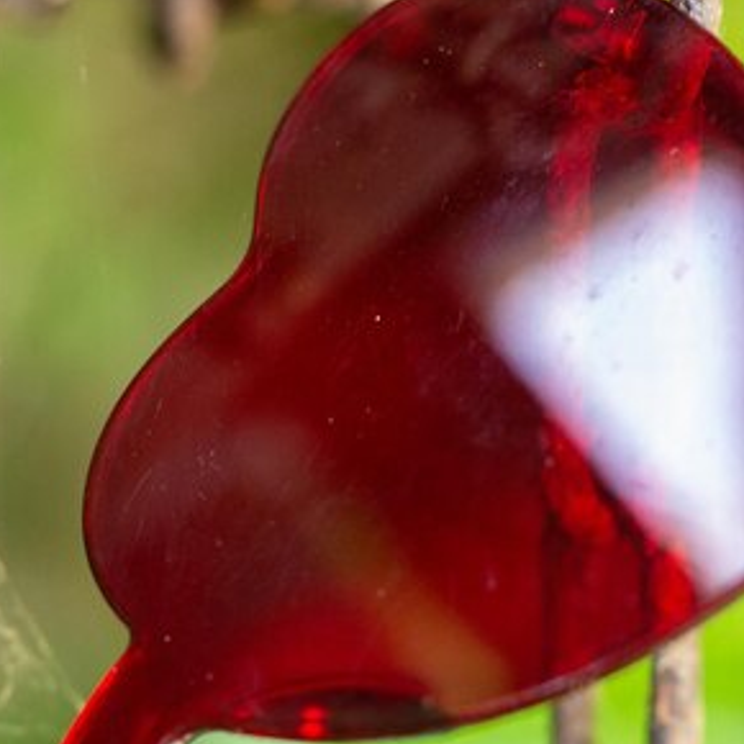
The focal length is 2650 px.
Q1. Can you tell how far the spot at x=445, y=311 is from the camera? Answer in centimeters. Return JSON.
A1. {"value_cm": 18.5}

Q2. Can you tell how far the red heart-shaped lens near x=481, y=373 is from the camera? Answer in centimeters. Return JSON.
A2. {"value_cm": 18.3}

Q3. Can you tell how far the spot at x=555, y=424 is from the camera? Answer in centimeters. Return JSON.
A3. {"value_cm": 18.1}

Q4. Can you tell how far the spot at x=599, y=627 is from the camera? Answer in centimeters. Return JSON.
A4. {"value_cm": 17.8}

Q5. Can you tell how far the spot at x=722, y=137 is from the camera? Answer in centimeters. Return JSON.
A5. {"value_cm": 17.9}

